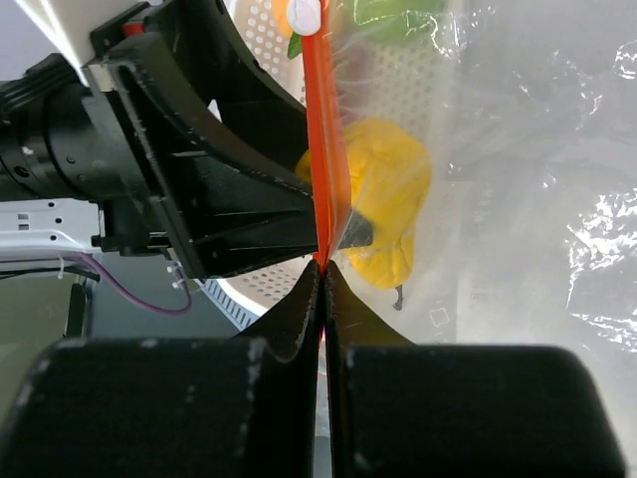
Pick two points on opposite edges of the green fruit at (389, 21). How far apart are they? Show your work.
Physical size ≈ 6.8 cm
Edges: (352, 21), (435, 21)
Apparent size = 435 - 352 = 83 px
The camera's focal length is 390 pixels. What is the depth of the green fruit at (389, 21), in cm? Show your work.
Depth = focal length * physical size / apparent size = 390 * 6.8 / 83 = 32.0 cm
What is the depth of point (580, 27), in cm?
28.3
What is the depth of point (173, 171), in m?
0.157
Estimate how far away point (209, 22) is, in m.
0.189
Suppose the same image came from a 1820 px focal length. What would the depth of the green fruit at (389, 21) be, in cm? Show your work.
Depth = focal length * physical size / apparent size = 1820 * 6.8 / 83 = 149.1 cm
